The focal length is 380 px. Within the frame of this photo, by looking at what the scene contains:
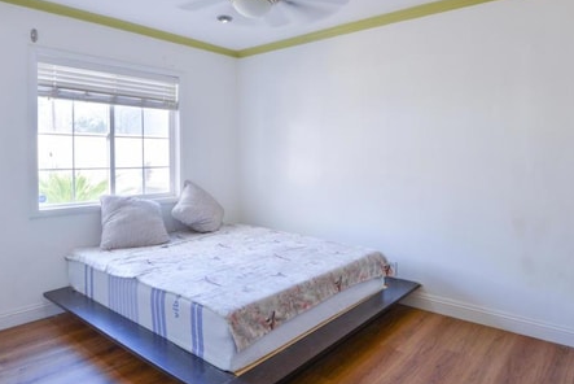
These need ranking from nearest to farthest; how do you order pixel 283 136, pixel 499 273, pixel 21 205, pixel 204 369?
pixel 204 369
pixel 499 273
pixel 21 205
pixel 283 136

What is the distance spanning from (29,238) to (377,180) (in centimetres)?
287

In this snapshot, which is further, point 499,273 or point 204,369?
point 499,273

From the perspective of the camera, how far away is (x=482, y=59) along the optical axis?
106 inches

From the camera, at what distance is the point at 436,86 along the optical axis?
297cm

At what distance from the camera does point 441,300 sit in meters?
3.10

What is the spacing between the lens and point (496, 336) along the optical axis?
2700 millimetres

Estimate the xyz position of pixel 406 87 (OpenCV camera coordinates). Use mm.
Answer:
(1036, -904, 3152)

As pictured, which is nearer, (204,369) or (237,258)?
(204,369)

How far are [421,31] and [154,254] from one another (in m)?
2.83

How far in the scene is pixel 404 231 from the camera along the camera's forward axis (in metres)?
3.29

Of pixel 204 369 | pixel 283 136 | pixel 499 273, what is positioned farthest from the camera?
pixel 283 136

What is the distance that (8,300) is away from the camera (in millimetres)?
3280

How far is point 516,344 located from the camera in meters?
2.57

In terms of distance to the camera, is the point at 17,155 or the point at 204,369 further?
the point at 17,155

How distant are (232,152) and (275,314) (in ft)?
9.07

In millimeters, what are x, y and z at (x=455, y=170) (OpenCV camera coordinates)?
(1359, -172, 2921)

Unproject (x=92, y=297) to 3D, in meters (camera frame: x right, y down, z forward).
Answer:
(-1.46, 0.79, 3.22)

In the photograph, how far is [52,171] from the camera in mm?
3473

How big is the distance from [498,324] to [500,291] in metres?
0.26

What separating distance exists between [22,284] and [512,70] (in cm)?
408

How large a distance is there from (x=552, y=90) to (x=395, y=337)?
6.84 ft

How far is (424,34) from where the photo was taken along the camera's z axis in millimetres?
2994
